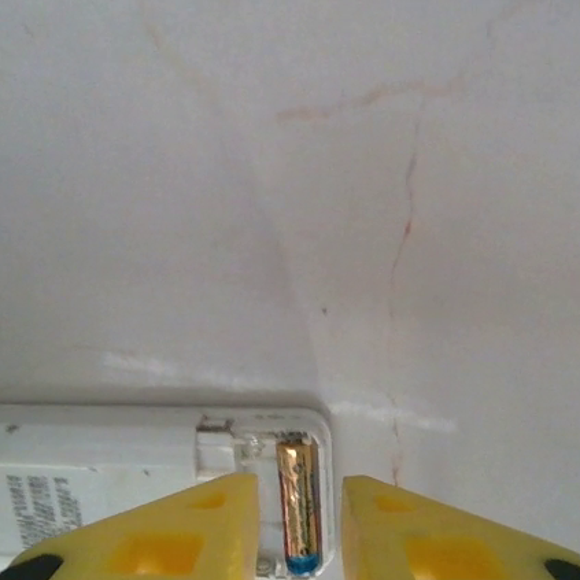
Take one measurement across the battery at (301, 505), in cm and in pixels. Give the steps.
Actual size ~ 1.1 cm
Endpoints: (281, 508), (320, 504)
Size in the image = sqrt((320 - 281)**2 + (508 - 504)**2) = 39 px
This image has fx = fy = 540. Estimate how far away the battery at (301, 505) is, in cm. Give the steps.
Distance from the camera = focal length * actual size / size in the image = 540 * 1.1 / 39 = 15.2 cm
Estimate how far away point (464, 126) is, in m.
0.13
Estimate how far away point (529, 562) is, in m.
0.06
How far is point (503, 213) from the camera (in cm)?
13.6
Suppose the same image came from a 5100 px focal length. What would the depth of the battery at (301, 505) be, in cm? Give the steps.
Distance from the camera = focal length * actual size / size in the image = 5100 * 1.1 / 39 = 143.8 cm
